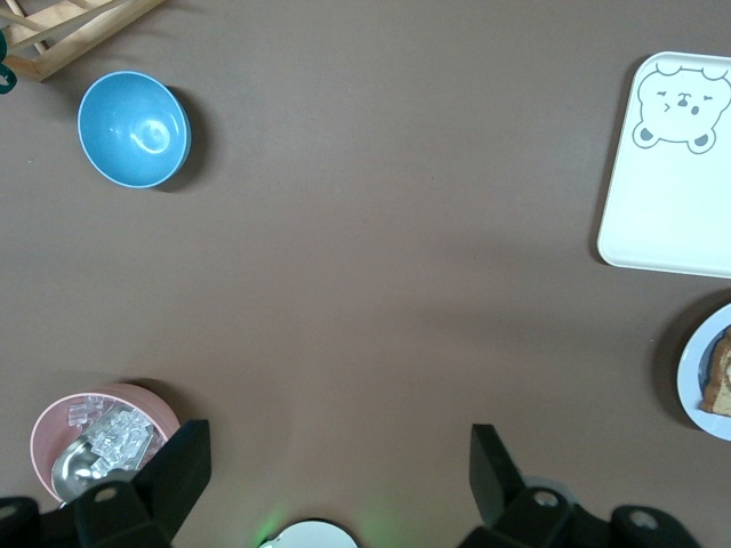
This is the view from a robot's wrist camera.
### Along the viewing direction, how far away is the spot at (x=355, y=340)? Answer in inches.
25.0in

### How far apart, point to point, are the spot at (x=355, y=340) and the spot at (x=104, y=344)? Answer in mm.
373mm

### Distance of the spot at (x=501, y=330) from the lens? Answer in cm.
62.5cm

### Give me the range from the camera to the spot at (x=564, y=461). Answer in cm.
66.7cm

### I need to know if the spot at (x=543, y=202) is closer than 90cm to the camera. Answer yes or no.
Yes

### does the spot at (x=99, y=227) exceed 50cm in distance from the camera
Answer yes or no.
Yes

